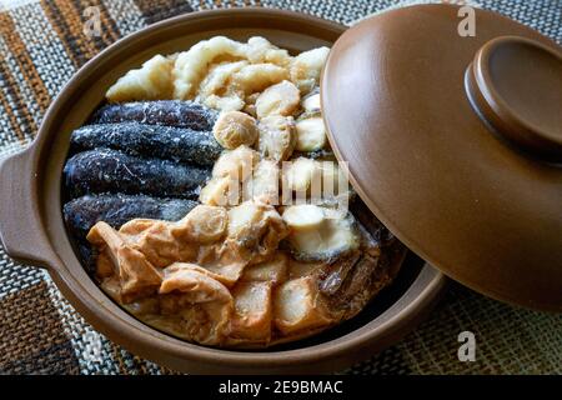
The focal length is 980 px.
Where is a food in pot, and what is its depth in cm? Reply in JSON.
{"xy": [224, 199], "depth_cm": 54.7}
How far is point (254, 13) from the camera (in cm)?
63.3
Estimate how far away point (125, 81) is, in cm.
59.4
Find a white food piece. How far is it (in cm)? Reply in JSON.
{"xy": [201, 63], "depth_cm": 60.3}
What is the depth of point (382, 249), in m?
0.562
